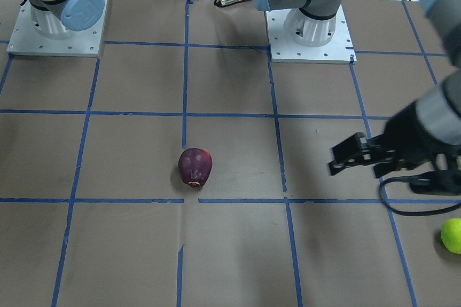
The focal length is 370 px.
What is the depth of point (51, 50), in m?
1.043
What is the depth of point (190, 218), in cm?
83.3
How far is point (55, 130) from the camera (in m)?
0.933
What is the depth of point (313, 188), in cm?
88.5
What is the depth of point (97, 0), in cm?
88.4
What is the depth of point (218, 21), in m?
1.147
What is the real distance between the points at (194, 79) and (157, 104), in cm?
13.1
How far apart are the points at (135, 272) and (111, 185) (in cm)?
20.8
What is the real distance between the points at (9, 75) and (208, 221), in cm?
67.3
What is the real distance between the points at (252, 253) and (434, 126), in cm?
47.1
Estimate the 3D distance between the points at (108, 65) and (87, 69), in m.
0.059
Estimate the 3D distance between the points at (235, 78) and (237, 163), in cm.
26.3
